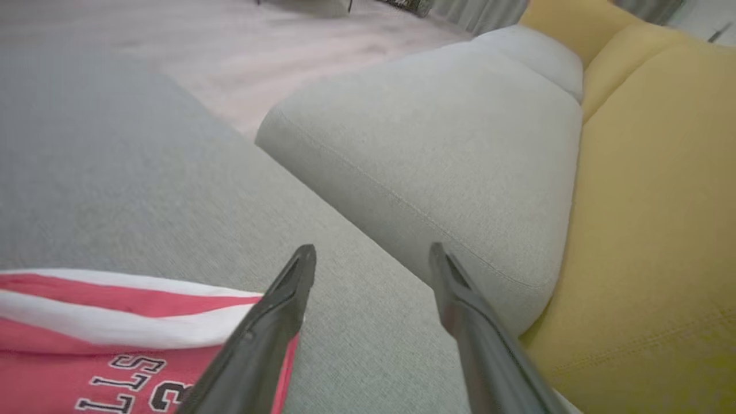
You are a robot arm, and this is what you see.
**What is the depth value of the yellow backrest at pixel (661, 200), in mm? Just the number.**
377

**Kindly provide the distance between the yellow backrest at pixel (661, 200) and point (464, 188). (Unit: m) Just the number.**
0.266

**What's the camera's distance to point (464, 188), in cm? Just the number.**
44.3

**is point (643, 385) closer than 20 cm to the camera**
No

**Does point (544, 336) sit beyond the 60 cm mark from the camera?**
No

